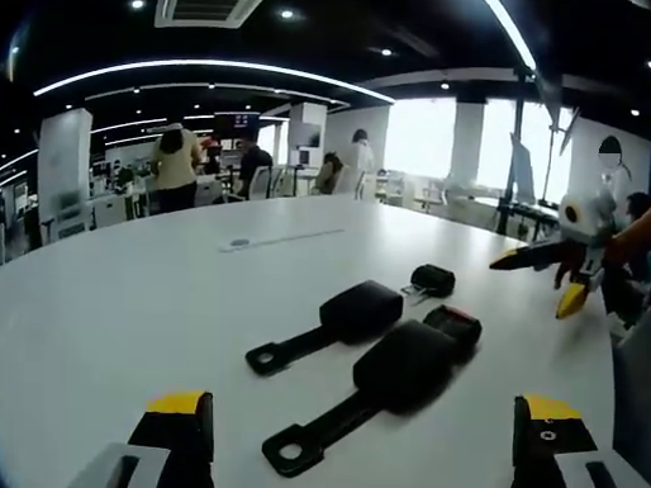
<question>Does the surface at column 405, row 365 or the surface at column 362, row 77 sit farther from the camera?</question>
<answer>Farther: the surface at column 362, row 77</answer>
<question>Does the surface at column 240, row 289 or the surface at column 289, row 235 sit farther from the camera?</question>
<answer>Farther: the surface at column 289, row 235</answer>
<question>Does the surface at column 261, row 279 or the surface at column 378, row 181 sit farther from the camera?</question>
<answer>Farther: the surface at column 378, row 181</answer>
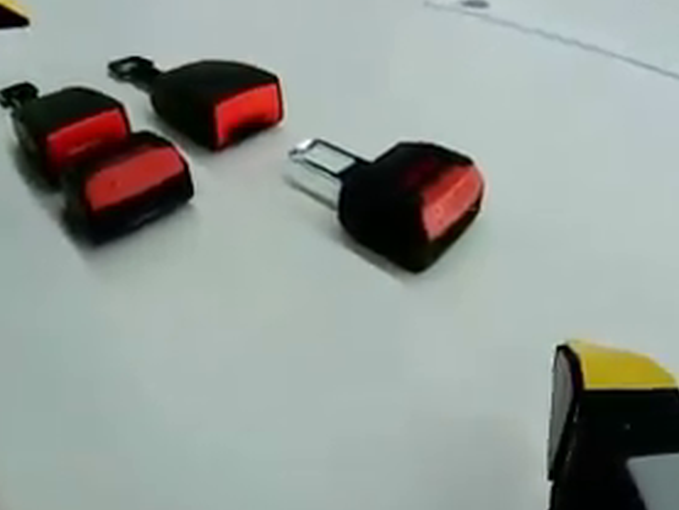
<question>Does the surface at column 172, row 484 or the surface at column 508, row 395 sit farther from the camera?</question>
<answer>Farther: the surface at column 508, row 395</answer>
<question>Does the surface at column 672, row 204 or the surface at column 292, row 408 sit farther from the camera?</question>
<answer>Farther: the surface at column 672, row 204</answer>
<question>Does the surface at column 268, row 479 or the surface at column 636, row 381 sit farther from the camera?</question>
<answer>Farther: the surface at column 268, row 479</answer>
